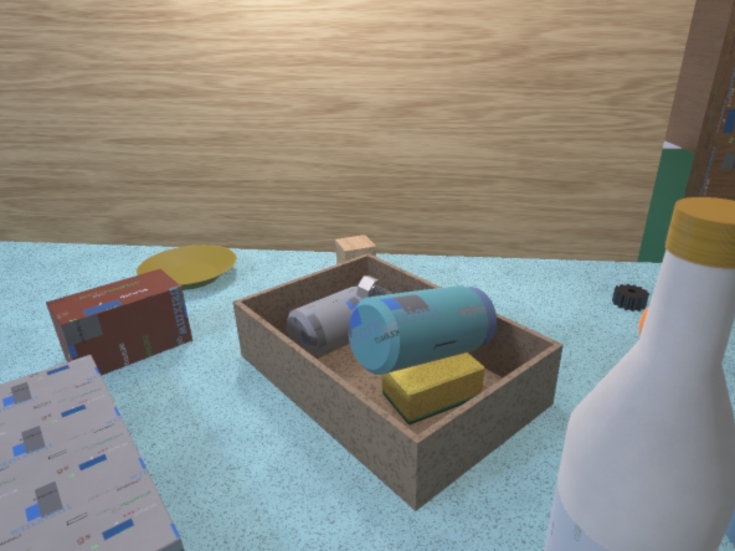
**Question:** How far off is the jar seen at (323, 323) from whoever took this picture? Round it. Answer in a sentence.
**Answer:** The scene depth at the jar seen at (323, 323) is 24 inches.

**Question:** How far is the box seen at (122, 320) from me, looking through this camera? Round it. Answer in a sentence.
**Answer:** The estimated depth of the box seen at (122, 320) from the camera is 24 inches.

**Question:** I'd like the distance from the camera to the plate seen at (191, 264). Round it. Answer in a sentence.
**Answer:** The scene depth at the plate seen at (191, 264) is 34 inches.

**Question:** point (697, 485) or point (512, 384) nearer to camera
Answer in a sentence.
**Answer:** Comparing point (697, 485) with point (512, 384), the nearer to the camera is point (697, 485).

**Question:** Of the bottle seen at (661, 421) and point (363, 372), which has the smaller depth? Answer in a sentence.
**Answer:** Comparing the bottle seen at (661, 421) and point (363, 372), the smaller distance from the camera belongs to the bottle seen at (661, 421).

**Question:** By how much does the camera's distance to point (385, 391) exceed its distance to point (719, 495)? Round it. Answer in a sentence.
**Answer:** The additional distance from the camera to point (385, 391), beyond point (719, 495), is 14 inches.

